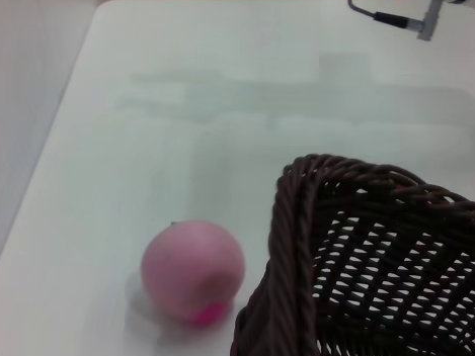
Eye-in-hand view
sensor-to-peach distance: 0.364 meters
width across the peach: 0.062 meters
